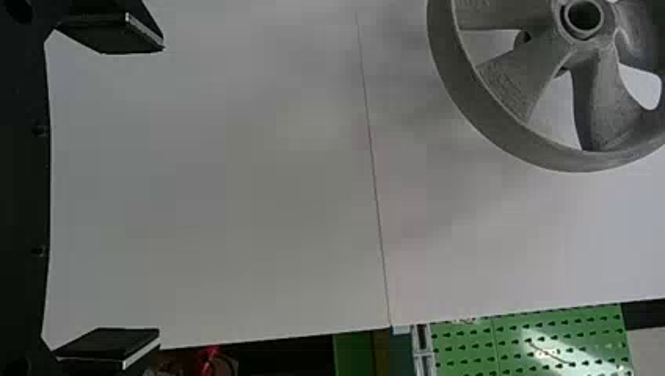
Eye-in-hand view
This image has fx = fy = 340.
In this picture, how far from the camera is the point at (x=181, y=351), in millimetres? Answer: 771 millimetres
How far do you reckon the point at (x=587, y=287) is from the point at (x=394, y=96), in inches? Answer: 13 inches
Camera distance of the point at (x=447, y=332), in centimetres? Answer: 118 centimetres
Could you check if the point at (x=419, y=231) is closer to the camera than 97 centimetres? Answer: Yes
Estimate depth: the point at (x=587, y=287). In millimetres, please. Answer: 398 millimetres
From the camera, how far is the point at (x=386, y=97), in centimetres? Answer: 42 centimetres
